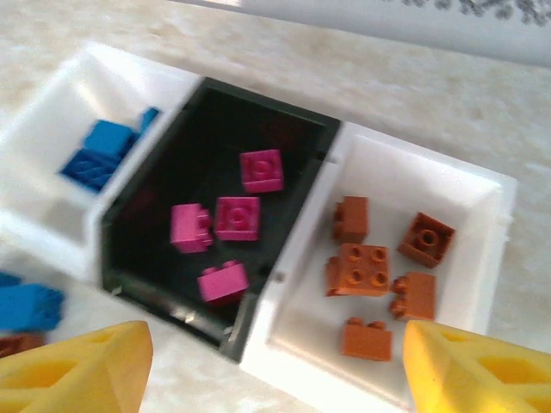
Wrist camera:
Input: hmm, the blue lego seen at (29,305)... left of my hand or right?
Output: left
Input: In a straight line, how far is the pink lego seen at (261,167) from the fingertips? Round it.
Output: 0.22 m
Input: How far in front of the end effector tip, along its axis, is the black container seen at (226,120)? Round it.
Output: 0.23 m
Input: What's the move from fingertips to the orange-brown brick seen at (368,342), per gripper axis? Round it.
Output: right by 0.06 m, down by 0.10 m, forward by 0.10 m
Input: For alignment with the black container seen at (226,120), would you move the gripper left or right?
Output: left
Input: What forward distance along the gripper's axis separates the fingertips from the blue lego seen at (29,305)? Round it.
Output: 0.13 m
